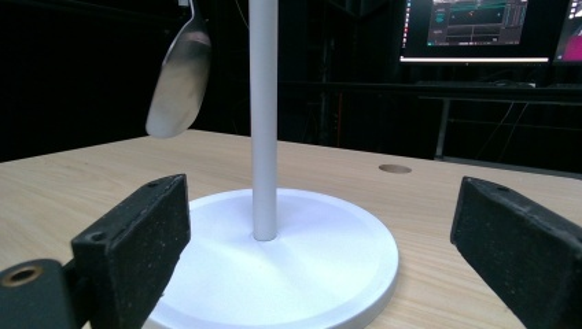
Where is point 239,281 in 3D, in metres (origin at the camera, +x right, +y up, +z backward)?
(-0.032, -0.074, -0.186)

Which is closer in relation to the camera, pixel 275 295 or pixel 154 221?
pixel 154 221

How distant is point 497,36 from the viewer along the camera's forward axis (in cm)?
70.8

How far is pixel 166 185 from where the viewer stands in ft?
0.274

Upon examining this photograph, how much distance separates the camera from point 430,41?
76.3 centimetres

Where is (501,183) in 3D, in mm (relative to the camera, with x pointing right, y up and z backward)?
(290, -26, -407)

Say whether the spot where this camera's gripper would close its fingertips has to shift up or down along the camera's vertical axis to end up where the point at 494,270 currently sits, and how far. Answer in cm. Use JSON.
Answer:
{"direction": "down", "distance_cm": 2.2}

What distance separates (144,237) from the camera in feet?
0.223

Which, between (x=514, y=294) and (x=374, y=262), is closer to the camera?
(x=514, y=294)

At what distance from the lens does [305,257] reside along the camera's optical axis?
0.692 feet

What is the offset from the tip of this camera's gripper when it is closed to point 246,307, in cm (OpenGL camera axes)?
(-3.3, -7.3, -5.1)

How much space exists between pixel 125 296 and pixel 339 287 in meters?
0.142

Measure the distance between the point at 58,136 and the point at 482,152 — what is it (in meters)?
1.810

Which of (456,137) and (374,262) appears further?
(456,137)

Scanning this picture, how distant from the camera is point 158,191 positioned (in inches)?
3.14

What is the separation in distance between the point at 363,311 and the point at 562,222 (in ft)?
0.387

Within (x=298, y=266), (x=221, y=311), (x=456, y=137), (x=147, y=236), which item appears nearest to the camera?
(x=147, y=236)

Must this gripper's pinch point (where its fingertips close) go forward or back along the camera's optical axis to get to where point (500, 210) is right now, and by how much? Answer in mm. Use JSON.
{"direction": "back", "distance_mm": 36}

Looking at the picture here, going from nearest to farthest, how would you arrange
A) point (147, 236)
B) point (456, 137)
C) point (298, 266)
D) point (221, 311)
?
point (147, 236) < point (221, 311) < point (298, 266) < point (456, 137)

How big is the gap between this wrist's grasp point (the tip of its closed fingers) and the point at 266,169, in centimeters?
11.1

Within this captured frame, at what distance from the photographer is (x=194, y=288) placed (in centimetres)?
17.9

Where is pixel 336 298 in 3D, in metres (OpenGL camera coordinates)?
(0.027, -0.077, -0.170)

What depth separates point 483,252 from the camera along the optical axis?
0.270 feet

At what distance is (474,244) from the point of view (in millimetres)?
86

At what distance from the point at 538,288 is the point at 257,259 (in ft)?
0.552

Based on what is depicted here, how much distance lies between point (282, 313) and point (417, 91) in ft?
2.612

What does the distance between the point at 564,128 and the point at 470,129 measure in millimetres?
384
